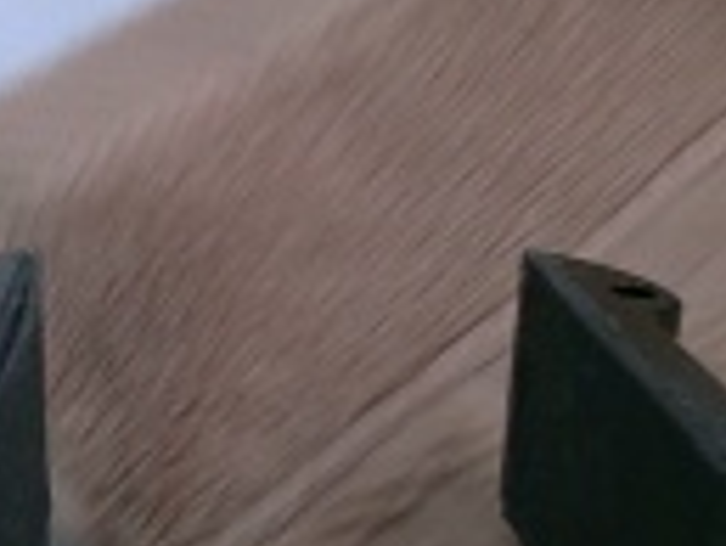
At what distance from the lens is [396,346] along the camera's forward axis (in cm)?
10.7

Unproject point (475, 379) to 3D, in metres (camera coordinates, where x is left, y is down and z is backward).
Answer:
(-0.009, 0.009, -0.108)

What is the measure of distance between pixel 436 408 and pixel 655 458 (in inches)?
1.08

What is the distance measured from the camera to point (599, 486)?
8.7 centimetres

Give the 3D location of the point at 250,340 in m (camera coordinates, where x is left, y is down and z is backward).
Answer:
(0.010, 0.006, -0.104)

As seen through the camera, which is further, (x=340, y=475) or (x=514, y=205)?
(x=514, y=205)

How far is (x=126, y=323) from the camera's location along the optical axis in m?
0.10

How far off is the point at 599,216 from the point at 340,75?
0.03 meters

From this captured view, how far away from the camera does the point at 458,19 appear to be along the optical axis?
0.448 feet

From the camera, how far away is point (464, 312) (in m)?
0.11

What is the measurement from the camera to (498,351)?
0.11 m

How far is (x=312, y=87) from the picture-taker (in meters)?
0.13

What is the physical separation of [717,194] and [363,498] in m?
0.05

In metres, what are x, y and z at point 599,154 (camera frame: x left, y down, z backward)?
(-0.023, -0.012, -0.127)

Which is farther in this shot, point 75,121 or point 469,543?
point 75,121

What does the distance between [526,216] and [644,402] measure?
41mm

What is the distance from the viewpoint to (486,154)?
0.12 metres

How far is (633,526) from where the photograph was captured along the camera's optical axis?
0.08 m

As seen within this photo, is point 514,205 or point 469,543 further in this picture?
point 514,205

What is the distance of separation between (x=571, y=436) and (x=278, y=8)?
67 millimetres
